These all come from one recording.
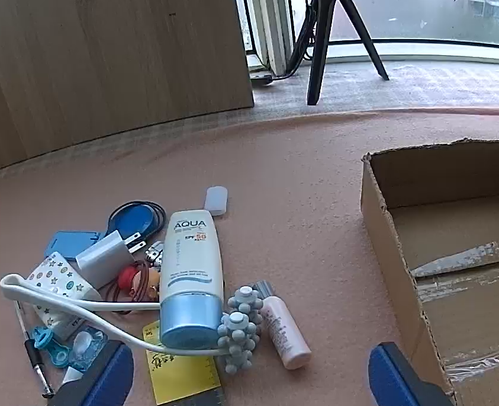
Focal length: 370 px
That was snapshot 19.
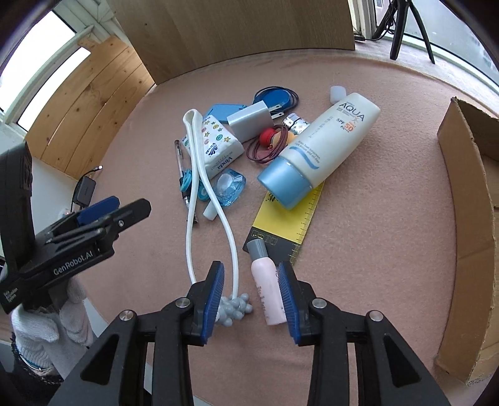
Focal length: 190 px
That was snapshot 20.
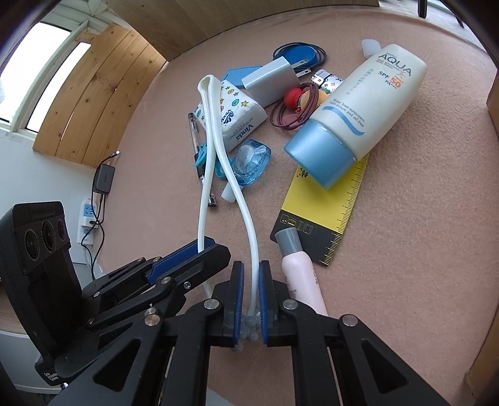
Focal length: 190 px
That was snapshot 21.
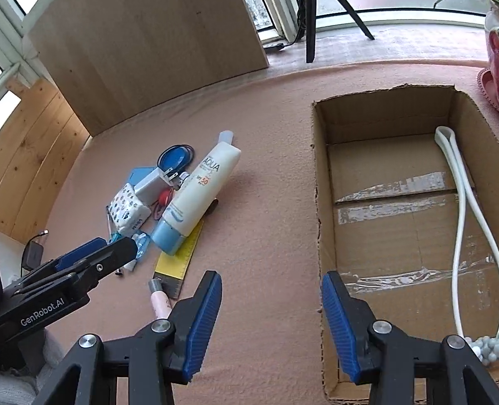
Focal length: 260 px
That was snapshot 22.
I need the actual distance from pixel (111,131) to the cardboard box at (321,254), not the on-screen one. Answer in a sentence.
The estimated distance from the cardboard box at (321,254) to pixel (111,131) is 63.4 cm.
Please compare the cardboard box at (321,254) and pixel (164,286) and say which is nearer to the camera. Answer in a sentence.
When the cardboard box at (321,254) and pixel (164,286) are compared by distance to the camera, the closer is the cardboard box at (321,254).
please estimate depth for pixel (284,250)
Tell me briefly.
The z-distance from the camera to pixel (284,250) is 24.2 cm.
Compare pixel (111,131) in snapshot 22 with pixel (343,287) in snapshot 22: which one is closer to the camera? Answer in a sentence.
Depth-wise, of pixel (111,131) in snapshot 22 and pixel (343,287) in snapshot 22, the nearer is pixel (343,287) in snapshot 22.
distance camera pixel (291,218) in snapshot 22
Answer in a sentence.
From the lens, pixel (291,218) in snapshot 22 is about 25.6 cm away.
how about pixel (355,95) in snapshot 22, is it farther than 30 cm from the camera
Nope
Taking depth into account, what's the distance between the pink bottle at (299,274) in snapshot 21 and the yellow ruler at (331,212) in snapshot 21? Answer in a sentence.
The straight-line distance between the pink bottle at (299,274) in snapshot 21 and the yellow ruler at (331,212) in snapshot 21 is 4.7 cm.
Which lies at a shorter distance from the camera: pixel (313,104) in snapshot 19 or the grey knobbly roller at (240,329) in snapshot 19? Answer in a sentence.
Out of pixel (313,104) in snapshot 19 and the grey knobbly roller at (240,329) in snapshot 19, closest to the camera is the grey knobbly roller at (240,329) in snapshot 19.
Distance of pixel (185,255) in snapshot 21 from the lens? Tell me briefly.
Pixel (185,255) in snapshot 21 is at a depth of 13.0 cm.
